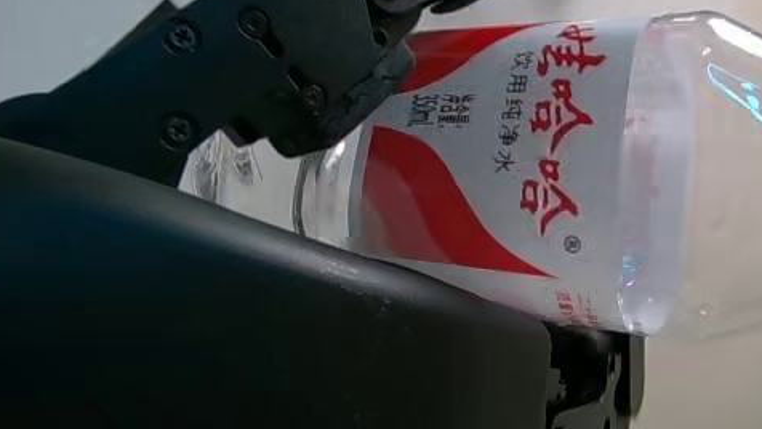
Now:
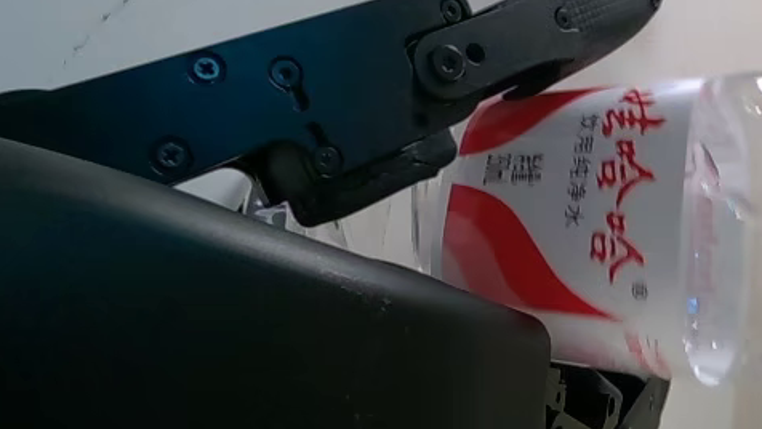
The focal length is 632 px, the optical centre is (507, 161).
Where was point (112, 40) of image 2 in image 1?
out of view
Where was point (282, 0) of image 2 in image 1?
out of view
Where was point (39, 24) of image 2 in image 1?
out of view
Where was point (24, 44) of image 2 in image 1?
out of view
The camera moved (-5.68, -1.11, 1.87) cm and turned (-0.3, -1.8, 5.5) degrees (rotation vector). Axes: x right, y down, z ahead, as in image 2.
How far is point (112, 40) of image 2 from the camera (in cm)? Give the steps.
In image 1: out of view, so can't triangulate
Estimated depth ≈ 13.0 cm
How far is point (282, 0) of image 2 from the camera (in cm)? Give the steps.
In image 1: out of view, so can't triangulate
Estimated depth ≈ 16.8 cm
